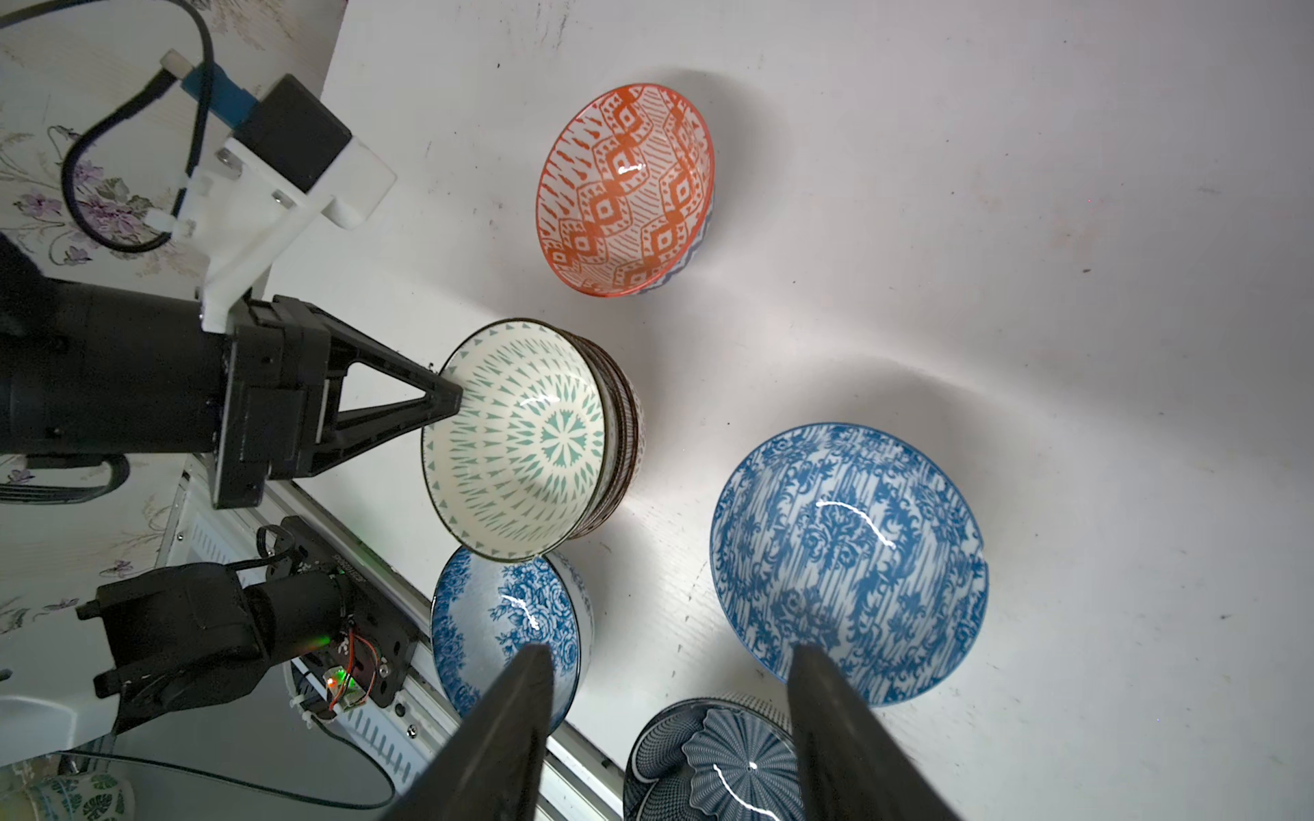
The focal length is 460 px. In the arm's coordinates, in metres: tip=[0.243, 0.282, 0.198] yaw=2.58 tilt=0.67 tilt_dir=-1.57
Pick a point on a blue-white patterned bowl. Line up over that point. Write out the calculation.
Blue-white patterned bowl: pixel (846, 537)
Spot straight below the gripper: (785, 532)
Error right in the image: about 0.032 m
Error up in the image: about -0.001 m
Image right, in the arm's axes = (cos(yaw), sin(yaw)) = (cos(2.58), sin(2.58)) = (-0.846, 0.533)
Image up, in the arm's axes = (-sin(yaw), cos(yaw)) = (-0.533, -0.846)
Move = error right * image right + error up * image up = 0.032 * (-0.846, 0.533) + (-0.001) * (-0.533, -0.846) = (-0.027, 0.018) m
New position = tip + move = (0.243, 0.282) + (-0.027, 0.018) = (0.216, 0.300) m
Distance to move = sqrt((-0.027)^2 + 0.018^2) = 0.032 m
Lined up to begin with (within 0.02 m)? 0.032 >= 0.02, so no
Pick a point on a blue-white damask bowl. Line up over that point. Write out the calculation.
Blue-white damask bowl: pixel (504, 608)
Spot straight below the gripper: (785, 532)
Error right in the image: about -0.198 m
Error up in the image: about -0.063 m
Image right, in the arm's axes = (cos(yaw), sin(yaw)) = (cos(2.58), sin(2.58)) = (-0.846, 0.533)
Image up, in the arm's axes = (-sin(yaw), cos(yaw)) = (-0.533, -0.846)
Move = error right * image right + error up * image up = -0.198 * (-0.846, 0.533) + (-0.063) * (-0.533, -0.846) = (0.201, -0.052) m
New position = tip + move = (0.243, 0.282) + (0.201, -0.052) = (0.444, 0.230) m
Distance to move = sqrt(0.201^2 + (-0.052)^2) = 0.208 m
Lined up to begin with (within 0.02 m)? 0.208 >= 0.02, so no
